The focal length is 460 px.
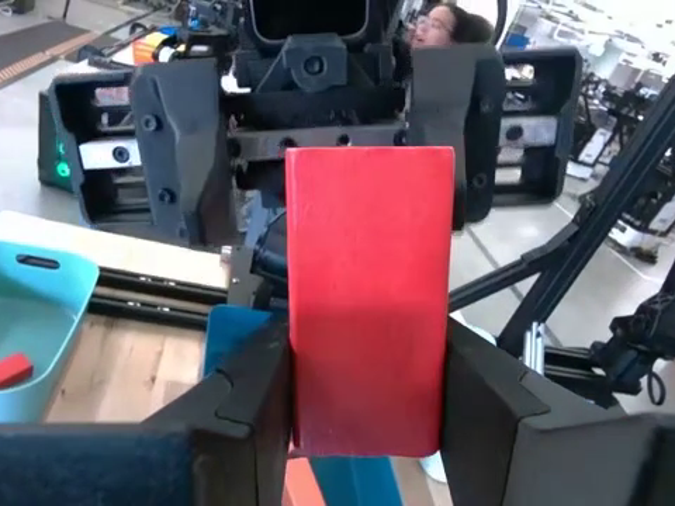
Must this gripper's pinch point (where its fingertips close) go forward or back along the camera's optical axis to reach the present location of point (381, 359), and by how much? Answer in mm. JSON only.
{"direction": "back", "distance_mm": 22}

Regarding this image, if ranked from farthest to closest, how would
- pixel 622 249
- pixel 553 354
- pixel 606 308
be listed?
pixel 622 249 > pixel 606 308 > pixel 553 354

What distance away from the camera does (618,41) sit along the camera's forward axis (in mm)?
3937

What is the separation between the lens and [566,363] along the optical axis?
772 mm

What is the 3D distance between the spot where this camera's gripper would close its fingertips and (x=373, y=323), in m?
0.023

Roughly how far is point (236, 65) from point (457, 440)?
0.142 m

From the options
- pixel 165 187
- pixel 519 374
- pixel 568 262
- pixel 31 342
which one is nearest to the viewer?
pixel 519 374

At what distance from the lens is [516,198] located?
0.614 ft

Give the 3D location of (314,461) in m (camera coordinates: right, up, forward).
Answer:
(-0.025, -0.218, 0.472)

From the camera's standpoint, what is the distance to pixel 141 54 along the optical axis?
5.064ft

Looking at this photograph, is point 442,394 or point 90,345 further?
point 90,345

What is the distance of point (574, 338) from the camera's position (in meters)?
2.594

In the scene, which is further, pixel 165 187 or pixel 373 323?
pixel 165 187

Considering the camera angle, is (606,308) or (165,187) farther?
(606,308)

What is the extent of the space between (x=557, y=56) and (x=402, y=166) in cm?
12.9

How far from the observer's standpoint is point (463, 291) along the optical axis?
618 millimetres

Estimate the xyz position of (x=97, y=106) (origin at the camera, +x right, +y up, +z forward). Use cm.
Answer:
(-8.4, 5.1, 15.5)

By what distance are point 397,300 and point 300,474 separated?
0.392m

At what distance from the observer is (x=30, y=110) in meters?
2.899

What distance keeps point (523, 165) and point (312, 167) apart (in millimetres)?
129

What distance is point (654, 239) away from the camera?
4530 mm

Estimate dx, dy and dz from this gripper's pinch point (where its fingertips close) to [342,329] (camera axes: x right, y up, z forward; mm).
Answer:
(-4, 5, -22)

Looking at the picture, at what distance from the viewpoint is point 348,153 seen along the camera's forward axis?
0.272 ft

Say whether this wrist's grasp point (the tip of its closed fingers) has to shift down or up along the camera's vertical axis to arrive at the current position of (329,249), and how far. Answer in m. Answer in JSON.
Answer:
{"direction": "up", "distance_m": 0.021}

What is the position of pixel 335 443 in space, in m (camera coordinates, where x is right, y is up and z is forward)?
(-0.001, -0.038, 0.091)

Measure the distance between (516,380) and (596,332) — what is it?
3.094 m

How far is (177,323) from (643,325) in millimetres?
707
